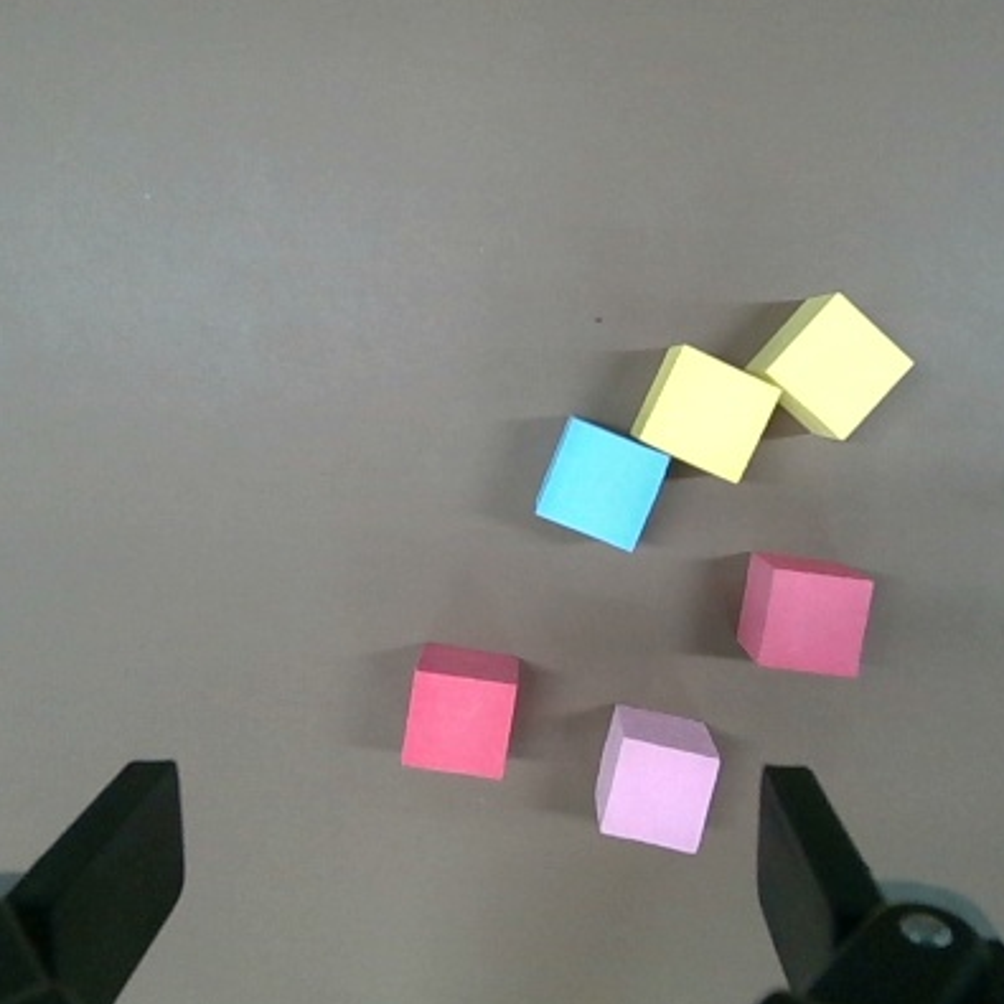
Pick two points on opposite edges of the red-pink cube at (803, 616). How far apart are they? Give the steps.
Physical size ≈ 6.4 cm
Edge pixels: (795, 669), (813, 561)
Size in pixels = √((813 - 795)² + (669 - 561)²) = 109 px
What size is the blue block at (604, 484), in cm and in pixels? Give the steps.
Physical size ≈ 6.1 cm
Edge pixels: (553, 464), (652, 504)
Size in pixels = √((652 - 553)² + (504 - 464)²) = 107 px
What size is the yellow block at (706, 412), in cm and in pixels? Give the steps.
Physical size ≈ 6.9 cm
Edge pixels: (650, 387), (759, 437)
Size in pixels = √((759 - 650)² + (437 - 387)²) = 120 px
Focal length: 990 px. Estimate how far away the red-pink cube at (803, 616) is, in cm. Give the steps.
Depth = focal length × physical size / size in pixels = 990 × 6.4 / 109 = 58.1 cm
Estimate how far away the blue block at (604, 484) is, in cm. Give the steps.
Depth = focal length × physical size / size in pixels = 990 × 6.1 / 107 = 56.4 cm
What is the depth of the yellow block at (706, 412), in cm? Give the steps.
Depth = focal length × physical size / size in pixels = 990 × 6.9 / 120 = 56.9 cm
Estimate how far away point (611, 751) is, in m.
0.615
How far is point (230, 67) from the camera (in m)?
0.606
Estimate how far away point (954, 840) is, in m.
0.650
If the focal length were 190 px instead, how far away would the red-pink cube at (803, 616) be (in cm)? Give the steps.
Depth = focal length × physical size / size in pixels = 190 × 6.4 / 109 = 11.2 cm
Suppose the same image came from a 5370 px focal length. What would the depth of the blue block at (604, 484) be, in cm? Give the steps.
Depth = focal length × physical size / size in pixels = 5370 × 6.1 / 107 = 306.1 cm
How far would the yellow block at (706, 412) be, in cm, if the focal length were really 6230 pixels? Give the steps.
Depth = focal length × physical size / size in pixels = 6230 × 6.9 / 120 = 358.2 cm
